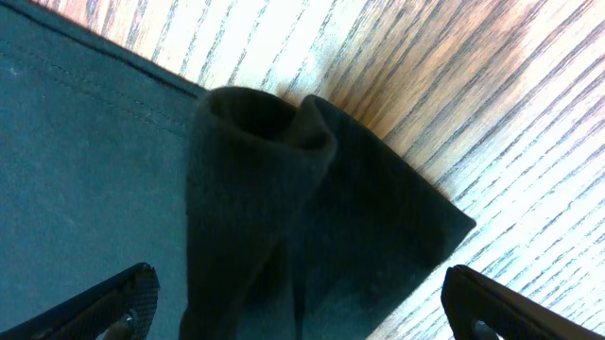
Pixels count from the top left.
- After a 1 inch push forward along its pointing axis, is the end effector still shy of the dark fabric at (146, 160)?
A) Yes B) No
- A)
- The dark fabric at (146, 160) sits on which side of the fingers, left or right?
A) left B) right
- A)
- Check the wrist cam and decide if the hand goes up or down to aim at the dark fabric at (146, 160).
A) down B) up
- B)
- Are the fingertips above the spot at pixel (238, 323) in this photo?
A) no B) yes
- B)
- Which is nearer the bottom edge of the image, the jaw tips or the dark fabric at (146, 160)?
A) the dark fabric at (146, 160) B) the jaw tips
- B)
